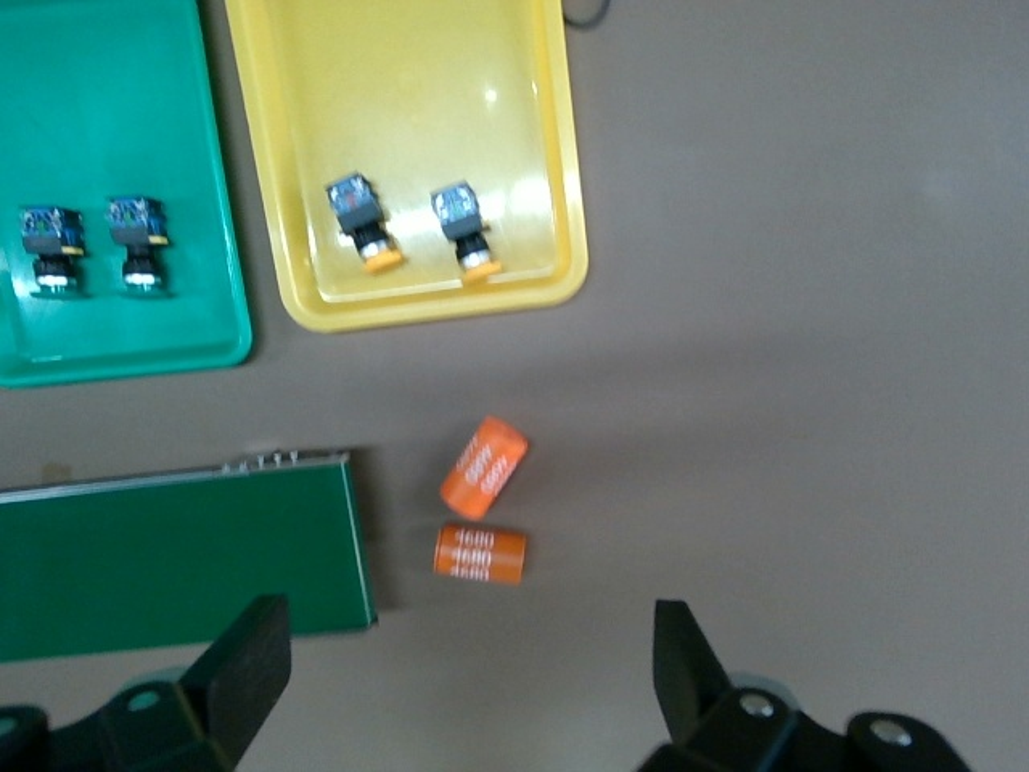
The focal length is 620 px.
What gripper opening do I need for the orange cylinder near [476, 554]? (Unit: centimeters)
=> 4.6
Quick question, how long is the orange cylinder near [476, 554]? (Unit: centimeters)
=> 8.1
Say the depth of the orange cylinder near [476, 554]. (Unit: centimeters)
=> 56.8
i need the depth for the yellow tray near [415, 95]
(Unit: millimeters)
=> 526
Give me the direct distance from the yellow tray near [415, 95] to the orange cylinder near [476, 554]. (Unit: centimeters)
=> 40.5
